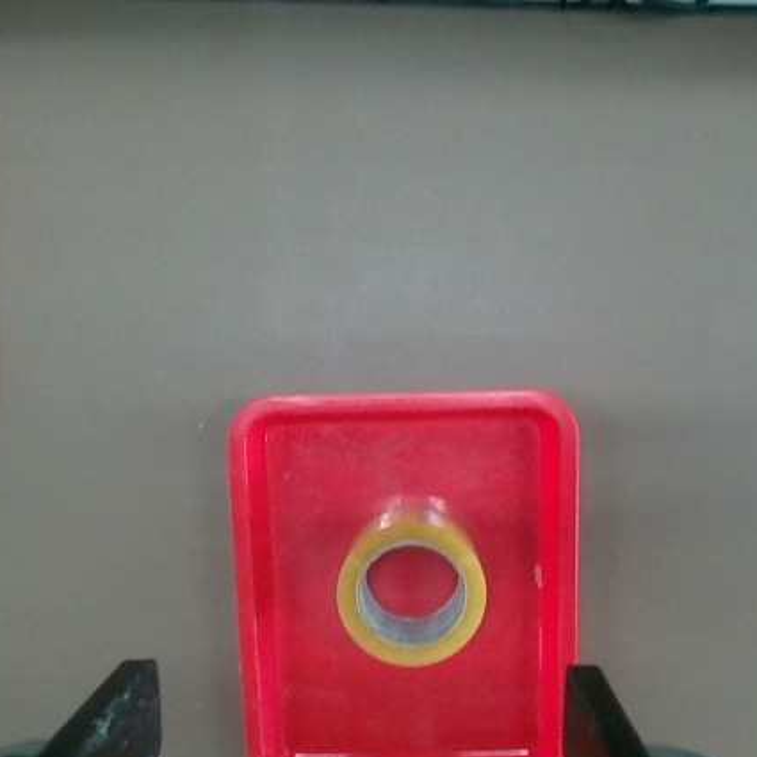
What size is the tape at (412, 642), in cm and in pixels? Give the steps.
Actual size ≈ 12.0 cm
Opposite edges: (411, 508), (411, 667)
Apparent size = 667 − 508 = 159 px
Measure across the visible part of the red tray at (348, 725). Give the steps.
Actual size ≈ 26.5 cm
Opposite edges: (239, 601), (575, 593)
Apparent size = √((575 − 239)² + (601 − 593)²) = 336 px
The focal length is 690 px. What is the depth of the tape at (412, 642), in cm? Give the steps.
Depth = focal length × actual size / apparent size = 690 × 12.0 / 159 = 52.1 cm
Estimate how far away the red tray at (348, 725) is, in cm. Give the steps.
Depth = focal length × actual size / apparent size = 690 × 26.5 / 336 = 54.4 cm
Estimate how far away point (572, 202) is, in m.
0.527
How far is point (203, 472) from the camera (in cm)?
55.5
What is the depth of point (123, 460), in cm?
55.4
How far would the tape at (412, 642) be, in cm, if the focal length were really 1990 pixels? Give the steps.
Depth = focal length × actual size / apparent size = 1990 × 12.0 / 159 = 150.2 cm
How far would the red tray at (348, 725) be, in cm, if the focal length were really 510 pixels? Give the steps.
Depth = focal length × actual size / apparent size = 510 × 26.5 / 336 = 40.2 cm
